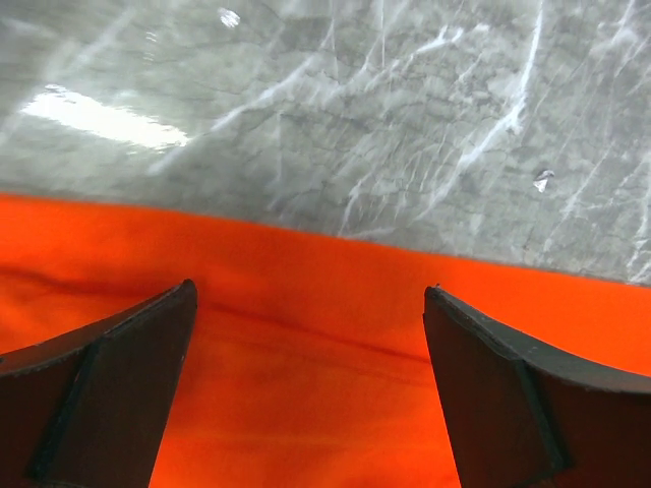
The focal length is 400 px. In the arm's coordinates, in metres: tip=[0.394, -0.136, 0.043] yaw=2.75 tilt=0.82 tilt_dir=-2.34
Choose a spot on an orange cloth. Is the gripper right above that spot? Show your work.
Orange cloth: pixel (308, 390)
Going straight down, the gripper lands at: (287, 278)
Gap right in the picture: about 0.012 m
Gap up in the picture: about -0.058 m
Picture right, in the arm's axes = (cos(yaw), sin(yaw)) = (cos(2.75), sin(2.75)) = (-0.924, 0.382)
Picture up, in the arm's axes = (-sin(yaw), cos(yaw)) = (-0.382, -0.924)
Move = gap right * picture right + gap up * picture up = 0.012 * (-0.924, 0.382) + (-0.058) * (-0.382, -0.924) = (0.011, 0.058) m
New position = tip + move = (0.394, -0.136) + (0.011, 0.058) = (0.405, -0.078) m
Distance to move = sqrt(0.011^2 + 0.058^2) = 0.059 m
Lined up (within 0.02 m)? 0.059 >= 0.02, so no
